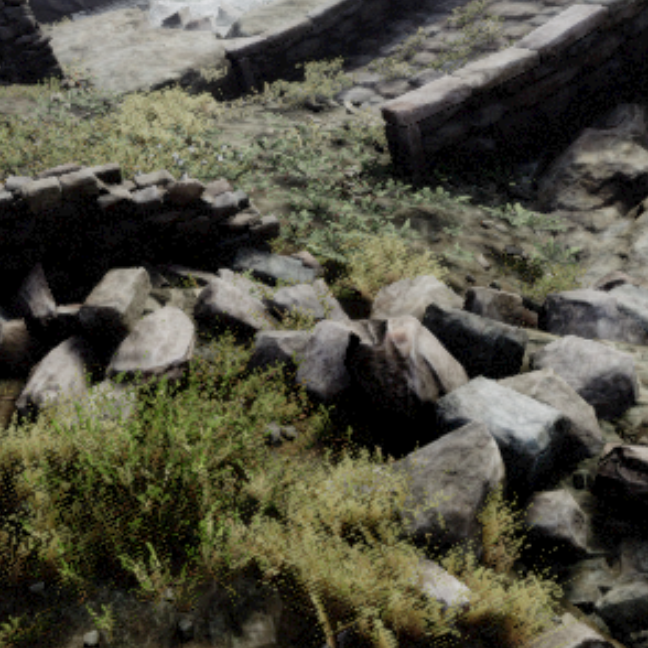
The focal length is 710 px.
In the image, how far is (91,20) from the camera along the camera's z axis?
13.8 metres

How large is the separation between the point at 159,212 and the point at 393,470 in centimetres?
215

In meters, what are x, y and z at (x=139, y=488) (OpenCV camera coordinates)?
(-0.76, 0.66, 2.83)

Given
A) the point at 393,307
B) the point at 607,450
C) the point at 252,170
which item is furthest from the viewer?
the point at 252,170

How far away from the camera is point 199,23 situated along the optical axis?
1294cm

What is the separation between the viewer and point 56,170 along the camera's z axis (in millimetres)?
3871

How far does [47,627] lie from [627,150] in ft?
18.7

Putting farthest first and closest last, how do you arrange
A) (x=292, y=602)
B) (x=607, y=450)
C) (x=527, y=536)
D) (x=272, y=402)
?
(x=272, y=402) > (x=607, y=450) > (x=527, y=536) > (x=292, y=602)

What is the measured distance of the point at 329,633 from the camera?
2353mm

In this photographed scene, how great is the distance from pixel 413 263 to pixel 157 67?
6.23 metres

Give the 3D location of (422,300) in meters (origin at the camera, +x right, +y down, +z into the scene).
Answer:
(0.51, -0.15, 4.21)

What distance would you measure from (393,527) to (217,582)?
74 centimetres

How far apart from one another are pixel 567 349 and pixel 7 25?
7925mm

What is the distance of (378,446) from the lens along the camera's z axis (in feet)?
11.3

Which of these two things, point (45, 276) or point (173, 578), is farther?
point (45, 276)

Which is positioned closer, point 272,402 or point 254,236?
point 272,402

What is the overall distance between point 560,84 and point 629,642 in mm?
5193

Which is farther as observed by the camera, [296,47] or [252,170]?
[296,47]

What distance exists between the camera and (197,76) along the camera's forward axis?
9.10 m

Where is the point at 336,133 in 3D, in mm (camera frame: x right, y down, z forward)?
(68, -1882, 6929)

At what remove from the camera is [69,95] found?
7975 millimetres

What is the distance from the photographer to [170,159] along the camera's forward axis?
594 cm

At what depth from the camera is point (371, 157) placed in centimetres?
654
